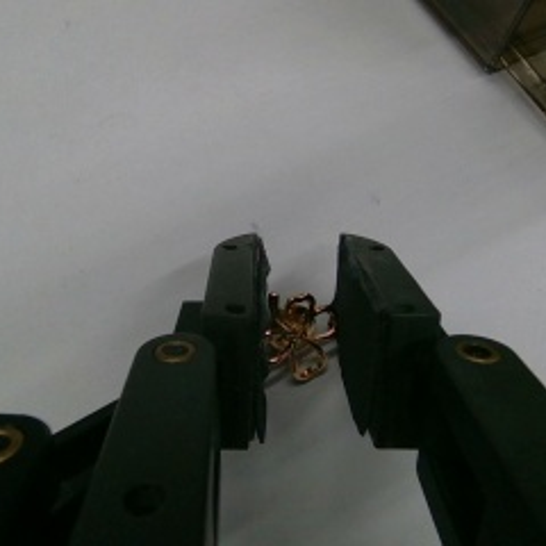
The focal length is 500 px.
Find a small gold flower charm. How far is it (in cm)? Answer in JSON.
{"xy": [294, 351], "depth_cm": 9.6}
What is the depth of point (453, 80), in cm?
14.3
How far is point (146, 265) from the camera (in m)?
0.12
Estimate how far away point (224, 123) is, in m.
0.14
